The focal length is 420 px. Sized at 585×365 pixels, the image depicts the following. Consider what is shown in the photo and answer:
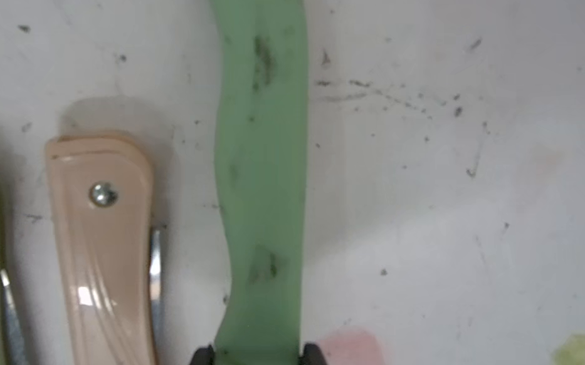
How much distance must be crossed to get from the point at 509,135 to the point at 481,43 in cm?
2.6

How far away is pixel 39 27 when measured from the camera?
7.8cm

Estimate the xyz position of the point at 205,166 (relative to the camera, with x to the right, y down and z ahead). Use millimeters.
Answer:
(-21, -4, 98)

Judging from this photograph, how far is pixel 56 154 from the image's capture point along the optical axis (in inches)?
3.18

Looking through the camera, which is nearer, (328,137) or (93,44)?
(93,44)

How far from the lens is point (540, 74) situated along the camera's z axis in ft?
0.359

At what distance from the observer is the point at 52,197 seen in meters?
0.085

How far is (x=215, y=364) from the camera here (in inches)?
3.60

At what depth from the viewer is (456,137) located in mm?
111

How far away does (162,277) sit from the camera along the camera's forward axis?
0.109 metres

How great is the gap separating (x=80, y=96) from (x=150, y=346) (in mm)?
59

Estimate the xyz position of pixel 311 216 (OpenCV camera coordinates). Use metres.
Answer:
(0.004, 0.008, 0.112)

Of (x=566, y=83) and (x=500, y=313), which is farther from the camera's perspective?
(x=500, y=313)

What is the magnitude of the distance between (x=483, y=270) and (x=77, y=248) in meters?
0.111

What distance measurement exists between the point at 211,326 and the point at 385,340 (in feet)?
0.174

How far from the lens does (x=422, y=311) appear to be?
0.441ft

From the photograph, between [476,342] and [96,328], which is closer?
[96,328]

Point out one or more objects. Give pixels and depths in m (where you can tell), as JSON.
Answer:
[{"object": "fruit knife", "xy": [259, 127]}, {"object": "peach folding knife", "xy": [108, 283], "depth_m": 0.095}]
